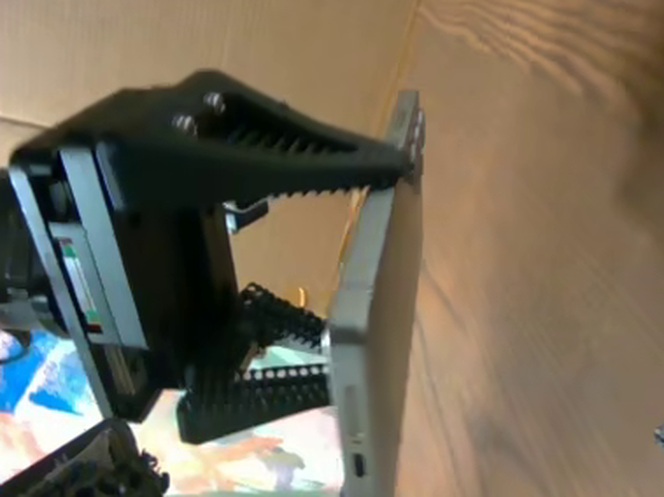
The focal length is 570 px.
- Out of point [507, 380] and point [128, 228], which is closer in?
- point [128, 228]
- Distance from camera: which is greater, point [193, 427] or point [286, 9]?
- point [286, 9]
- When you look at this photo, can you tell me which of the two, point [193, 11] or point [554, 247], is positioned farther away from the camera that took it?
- point [193, 11]
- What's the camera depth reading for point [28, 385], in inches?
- ~38.4 inches
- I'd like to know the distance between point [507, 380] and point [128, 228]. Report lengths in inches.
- ~10.1 inches
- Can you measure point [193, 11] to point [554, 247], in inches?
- ~21.7 inches
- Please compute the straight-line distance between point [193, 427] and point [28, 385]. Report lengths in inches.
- ~36.0 inches
